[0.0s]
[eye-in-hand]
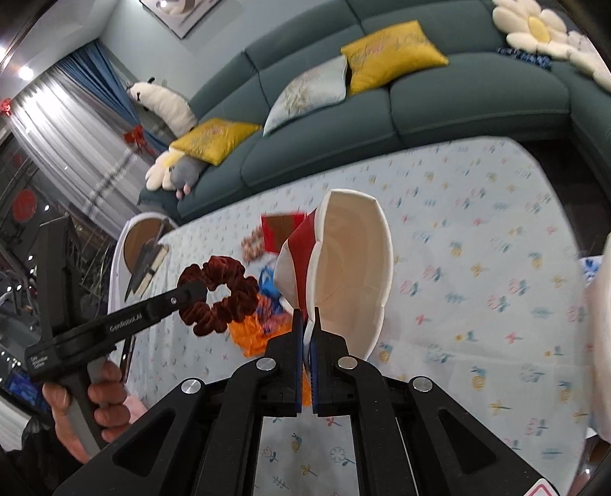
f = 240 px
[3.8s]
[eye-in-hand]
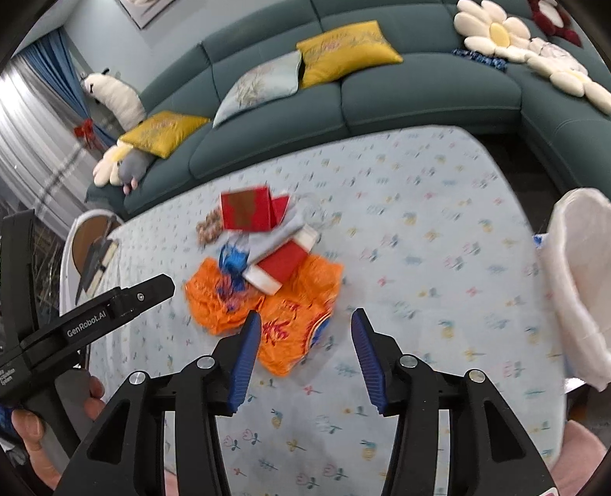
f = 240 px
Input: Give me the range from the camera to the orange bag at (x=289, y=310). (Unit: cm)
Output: 24.2 centimeters
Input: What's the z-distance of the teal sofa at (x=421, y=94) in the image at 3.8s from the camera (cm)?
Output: 59.4 centimeters
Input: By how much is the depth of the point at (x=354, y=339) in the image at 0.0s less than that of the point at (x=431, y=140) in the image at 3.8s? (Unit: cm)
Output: 19.7 centimeters
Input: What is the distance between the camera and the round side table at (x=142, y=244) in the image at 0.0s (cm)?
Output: 130.8 centimeters
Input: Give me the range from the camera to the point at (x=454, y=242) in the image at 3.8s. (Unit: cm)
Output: 23.3 centimeters
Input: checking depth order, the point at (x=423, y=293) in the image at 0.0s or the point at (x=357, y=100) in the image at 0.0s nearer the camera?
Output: the point at (x=423, y=293) in the image at 0.0s
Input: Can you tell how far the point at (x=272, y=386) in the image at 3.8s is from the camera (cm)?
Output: 22.2 centimeters
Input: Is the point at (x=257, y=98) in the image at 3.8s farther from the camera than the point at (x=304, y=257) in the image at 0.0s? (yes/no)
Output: yes
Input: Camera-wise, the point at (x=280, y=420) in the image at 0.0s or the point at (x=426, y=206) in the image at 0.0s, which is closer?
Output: the point at (x=280, y=420) in the image at 0.0s
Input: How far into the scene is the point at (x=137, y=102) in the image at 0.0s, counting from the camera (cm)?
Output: 144.3 centimeters
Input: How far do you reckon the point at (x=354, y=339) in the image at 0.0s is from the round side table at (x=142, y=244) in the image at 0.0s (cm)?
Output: 159.6 centimeters
